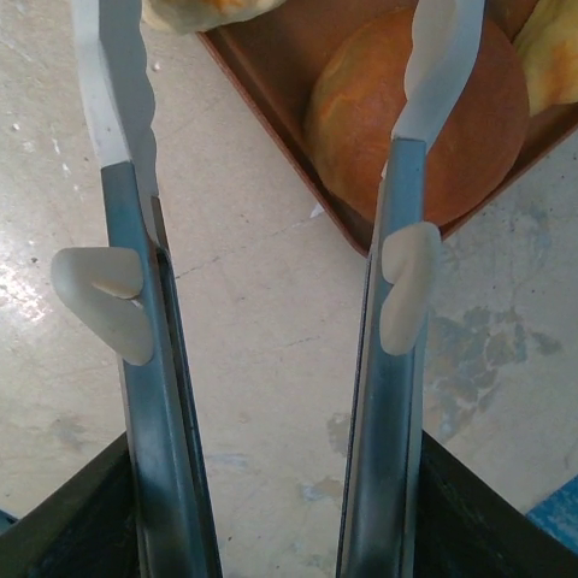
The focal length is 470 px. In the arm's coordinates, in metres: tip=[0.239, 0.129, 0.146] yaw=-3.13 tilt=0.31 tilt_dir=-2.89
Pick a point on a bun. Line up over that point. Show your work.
Bun: pixel (361, 121)
Where the gripper would land: (272, 447)
Offset right in the image ~ 0.067 m
Offset up in the image ~ 0.053 m
Image right, in the arm's axes = (cos(yaw), sin(yaw)) = (cos(-3.13), sin(-3.13)) = (-1.000, -0.012)
Image up, in the arm's axes = (-sin(yaw), cos(yaw)) = (0.012, -1.000)
Move = offset right * image right + offset up * image up = 0.067 * (-1.000, -0.012) + 0.053 * (0.012, -1.000) = (-0.066, -0.054) m
Target = tip + move = (0.239, 0.129) + (-0.066, -0.054) = (0.173, 0.075) m
Distance to move = sqrt((-0.066)**2 + (-0.054)**2) = 0.085 m
Lined up already (within 0.02 m)? 0.085 >= 0.02, so no
